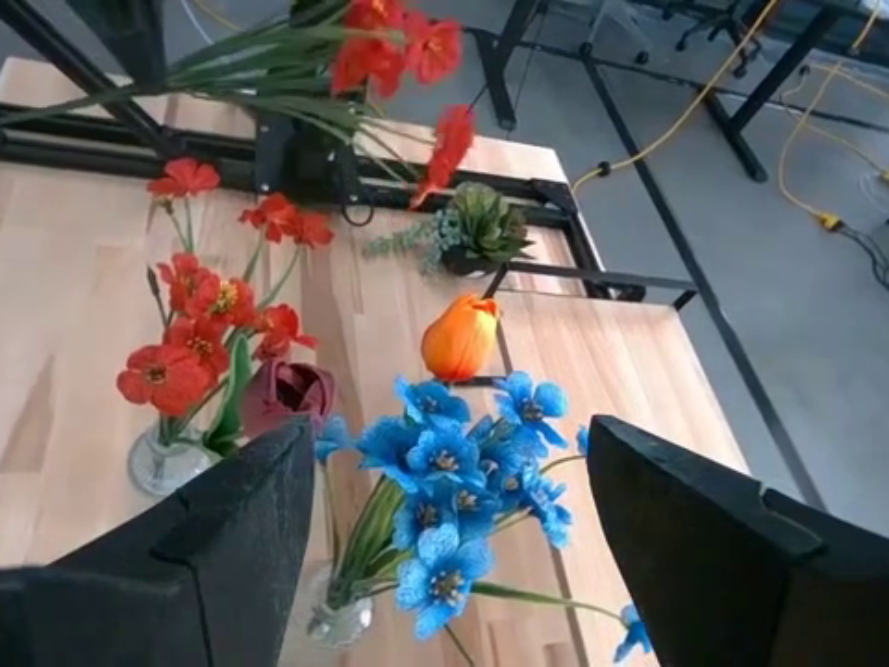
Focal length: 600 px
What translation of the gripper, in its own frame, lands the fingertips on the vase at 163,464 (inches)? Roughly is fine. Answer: left 7 inches / down 7 inches / forward 10 inches
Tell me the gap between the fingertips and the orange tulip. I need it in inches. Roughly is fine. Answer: 7 inches
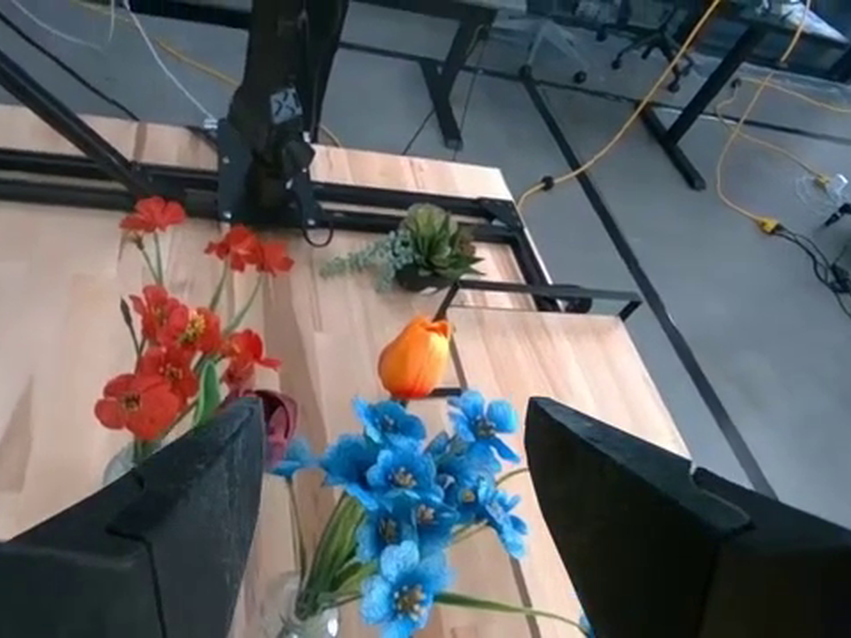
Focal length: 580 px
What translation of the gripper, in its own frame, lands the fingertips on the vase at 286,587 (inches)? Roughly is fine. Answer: left 2 inches / down 9 inches / forward 7 inches
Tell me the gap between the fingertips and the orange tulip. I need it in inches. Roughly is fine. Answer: 7 inches
